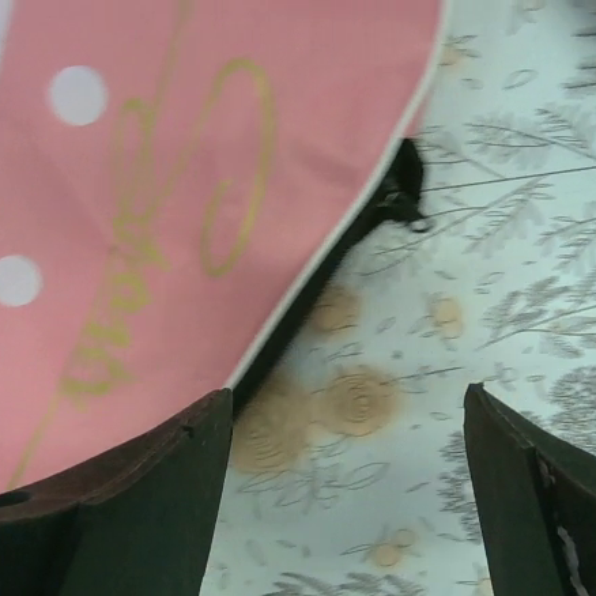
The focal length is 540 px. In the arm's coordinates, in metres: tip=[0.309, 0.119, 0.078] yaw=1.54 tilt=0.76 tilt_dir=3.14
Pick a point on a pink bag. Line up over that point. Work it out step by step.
Pink bag: pixel (144, 170)
Going straight down, the gripper lands at: (354, 361)
Error right in the picture ~ -0.069 m
Error up in the picture ~ 0.069 m
Picture right, in the arm's axes = (cos(yaw), sin(yaw)) = (cos(1.54), sin(1.54)) = (0.031, 1.000)
Picture up, in the arm's axes = (-sin(yaw), cos(yaw)) = (-1.000, 0.031)
Move = error right * picture right + error up * picture up = -0.069 * (0.031, 1.000) + 0.069 * (-1.000, 0.031) = (-0.071, -0.067) m
Target = tip + move = (0.309, 0.119) + (-0.071, -0.067) = (0.238, 0.052) m
Length of the move = sqrt((-0.071)**2 + (-0.067)**2) = 0.098 m
Lined up to begin with (within 0.02 m)? 0.098 >= 0.02, so no
